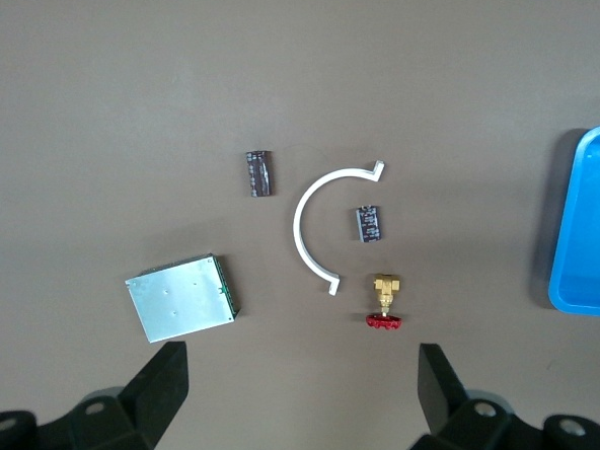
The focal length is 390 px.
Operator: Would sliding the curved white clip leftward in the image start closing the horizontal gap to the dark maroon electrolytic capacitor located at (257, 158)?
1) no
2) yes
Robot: 2
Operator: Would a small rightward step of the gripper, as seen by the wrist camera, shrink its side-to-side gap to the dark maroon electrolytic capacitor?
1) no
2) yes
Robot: 1
